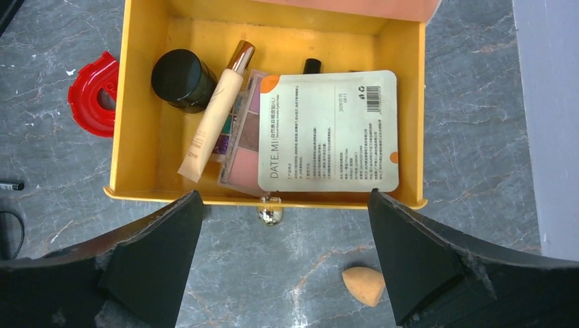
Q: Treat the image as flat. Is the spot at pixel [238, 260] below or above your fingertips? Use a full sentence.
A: In the image, the spot at pixel [238, 260] is below the fingertips.
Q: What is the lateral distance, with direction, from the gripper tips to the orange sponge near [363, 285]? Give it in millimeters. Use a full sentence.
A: With respect to the gripper tips, the lateral displacement of the orange sponge near [363, 285] is 87 millimeters right.
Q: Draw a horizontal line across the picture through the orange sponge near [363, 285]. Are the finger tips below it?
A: No.
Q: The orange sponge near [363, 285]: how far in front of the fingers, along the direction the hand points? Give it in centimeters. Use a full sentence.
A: Depth-wise, along the approach, the orange sponge near [363, 285] lies in front of the fingers by 2.3 centimeters.
